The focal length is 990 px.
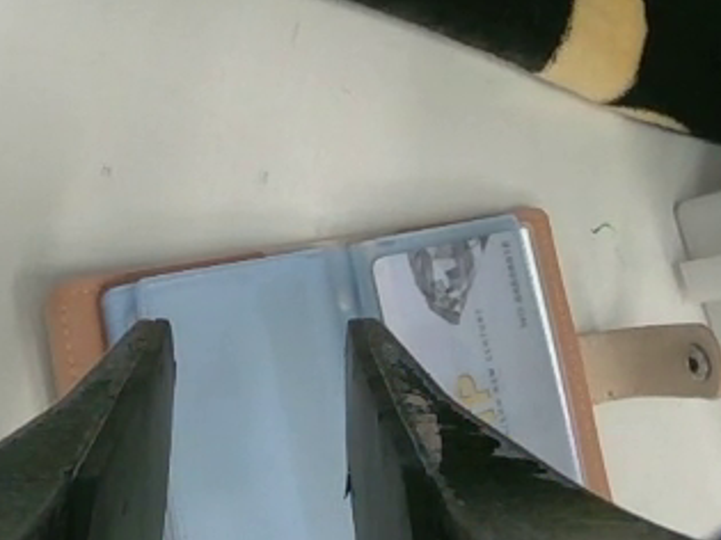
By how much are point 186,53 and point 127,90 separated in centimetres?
2.0

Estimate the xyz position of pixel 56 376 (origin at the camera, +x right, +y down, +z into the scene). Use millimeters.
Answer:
(-68, 24, 215)

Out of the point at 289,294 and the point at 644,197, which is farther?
the point at 644,197

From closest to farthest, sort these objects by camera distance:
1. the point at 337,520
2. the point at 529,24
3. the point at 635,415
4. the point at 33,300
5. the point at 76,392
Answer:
1. the point at 76,392
2. the point at 33,300
3. the point at 337,520
4. the point at 529,24
5. the point at 635,415

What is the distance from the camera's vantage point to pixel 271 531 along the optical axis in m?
0.234

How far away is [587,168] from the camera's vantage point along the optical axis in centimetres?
32.7

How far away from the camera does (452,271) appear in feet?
0.899

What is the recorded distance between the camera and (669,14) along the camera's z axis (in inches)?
12.86

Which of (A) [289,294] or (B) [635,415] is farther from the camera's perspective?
(B) [635,415]

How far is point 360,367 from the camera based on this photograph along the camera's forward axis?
12.4cm

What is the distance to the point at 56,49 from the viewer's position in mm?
232

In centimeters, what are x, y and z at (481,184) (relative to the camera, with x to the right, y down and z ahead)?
(3.6, -2.6, 30.2)

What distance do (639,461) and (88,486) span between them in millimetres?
265

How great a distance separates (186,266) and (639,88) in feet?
0.554

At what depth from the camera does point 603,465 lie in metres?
0.303

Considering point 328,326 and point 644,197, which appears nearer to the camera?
point 328,326

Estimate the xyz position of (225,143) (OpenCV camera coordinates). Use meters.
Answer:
(-0.036, -0.033, 0.254)

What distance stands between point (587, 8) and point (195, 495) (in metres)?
0.186

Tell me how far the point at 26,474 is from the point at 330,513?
165 millimetres

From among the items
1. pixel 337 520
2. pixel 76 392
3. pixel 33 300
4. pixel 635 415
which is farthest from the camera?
pixel 635 415

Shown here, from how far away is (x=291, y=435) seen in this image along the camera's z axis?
0.241 metres

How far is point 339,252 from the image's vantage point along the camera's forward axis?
0.847 feet

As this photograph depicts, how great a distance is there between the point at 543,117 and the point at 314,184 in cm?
9.2
